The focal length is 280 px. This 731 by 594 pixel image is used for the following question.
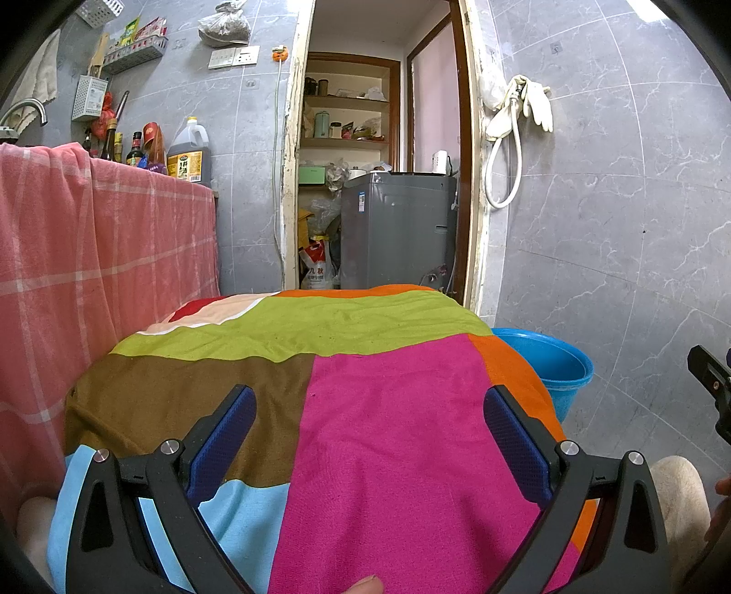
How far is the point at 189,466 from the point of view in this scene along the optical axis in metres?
0.06

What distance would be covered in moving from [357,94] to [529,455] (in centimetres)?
251.1

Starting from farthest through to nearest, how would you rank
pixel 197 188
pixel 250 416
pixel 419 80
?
pixel 419 80 → pixel 197 188 → pixel 250 416

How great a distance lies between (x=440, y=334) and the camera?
0.32 meters

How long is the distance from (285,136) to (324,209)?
42.21 inches

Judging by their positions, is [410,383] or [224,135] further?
[224,135]

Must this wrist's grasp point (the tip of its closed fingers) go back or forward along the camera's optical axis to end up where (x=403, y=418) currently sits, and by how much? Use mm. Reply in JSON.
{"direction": "forward", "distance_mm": 70}

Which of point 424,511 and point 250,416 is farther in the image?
point 424,511

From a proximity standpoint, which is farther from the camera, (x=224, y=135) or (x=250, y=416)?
(x=224, y=135)

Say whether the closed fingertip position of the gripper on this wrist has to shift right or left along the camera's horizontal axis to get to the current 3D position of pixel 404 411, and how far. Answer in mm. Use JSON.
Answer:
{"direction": "right", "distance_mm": 29}

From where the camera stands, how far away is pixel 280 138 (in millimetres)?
729

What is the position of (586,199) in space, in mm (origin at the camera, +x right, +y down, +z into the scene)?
(672, -331, 616)

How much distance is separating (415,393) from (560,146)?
0.97 meters

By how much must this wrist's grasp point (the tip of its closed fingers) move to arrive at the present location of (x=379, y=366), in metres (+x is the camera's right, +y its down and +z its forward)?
(0.012, 0.022, 0.138)

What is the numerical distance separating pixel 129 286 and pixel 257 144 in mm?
642

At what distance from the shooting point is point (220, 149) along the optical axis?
68.0cm

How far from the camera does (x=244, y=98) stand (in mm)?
642

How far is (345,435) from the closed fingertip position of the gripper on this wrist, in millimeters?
75

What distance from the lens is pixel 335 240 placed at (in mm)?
1833

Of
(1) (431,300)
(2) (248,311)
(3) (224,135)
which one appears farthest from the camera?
(3) (224,135)

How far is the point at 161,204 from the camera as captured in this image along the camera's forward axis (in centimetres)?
35.4

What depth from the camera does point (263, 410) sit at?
0.660 feet

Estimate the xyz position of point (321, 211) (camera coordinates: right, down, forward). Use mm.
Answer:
(-311, -655, 1807)

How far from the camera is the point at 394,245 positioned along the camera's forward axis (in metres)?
1.33

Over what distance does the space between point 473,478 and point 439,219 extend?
1367mm

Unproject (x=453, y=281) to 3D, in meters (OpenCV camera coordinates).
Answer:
(0.384, -0.119, 1.208)

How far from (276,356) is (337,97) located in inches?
87.73
